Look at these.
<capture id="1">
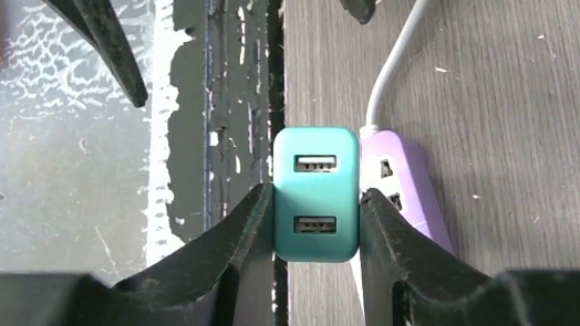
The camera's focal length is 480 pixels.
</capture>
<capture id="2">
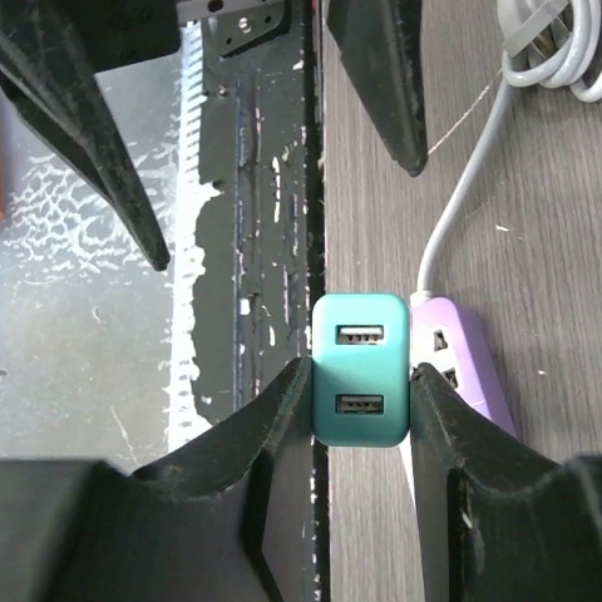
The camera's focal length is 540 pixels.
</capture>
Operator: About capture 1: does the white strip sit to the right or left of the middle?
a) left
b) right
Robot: a)
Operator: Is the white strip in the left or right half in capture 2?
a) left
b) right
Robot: a)
